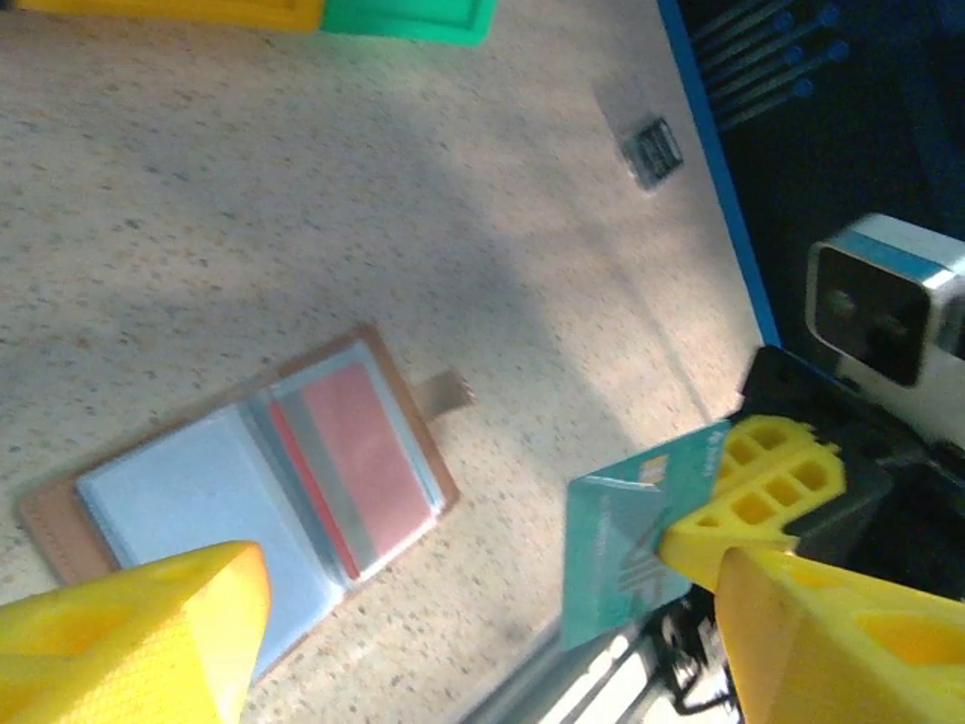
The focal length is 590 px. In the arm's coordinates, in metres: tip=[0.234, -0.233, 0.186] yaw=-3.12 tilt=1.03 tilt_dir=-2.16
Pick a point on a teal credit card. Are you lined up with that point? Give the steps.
Teal credit card: pixel (621, 548)
Spot straight below the gripper: (163, 555)
Gap right in the image: about 0.092 m
Gap up in the image: about 0.004 m
Image right, in the arm's axes = (cos(yaw), sin(yaw)) = (cos(-3.12), sin(-3.12)) = (-1.000, -0.022)
Image up, in the arm's axes = (-sin(yaw), cos(yaw)) = (0.022, -1.000)
Move = gap right * image right + gap up * image up = 0.092 * (-1.000, -0.022) + 0.004 * (0.022, -1.000) = (-0.092, -0.006) m
Goal = tip + move = (0.234, -0.233) + (-0.092, -0.006) = (0.142, -0.239) m
Length of the move = sqrt((-0.092)^2 + (-0.006)^2) = 0.092 m
Lined up (within 0.02 m)? 0.092 >= 0.02, so no
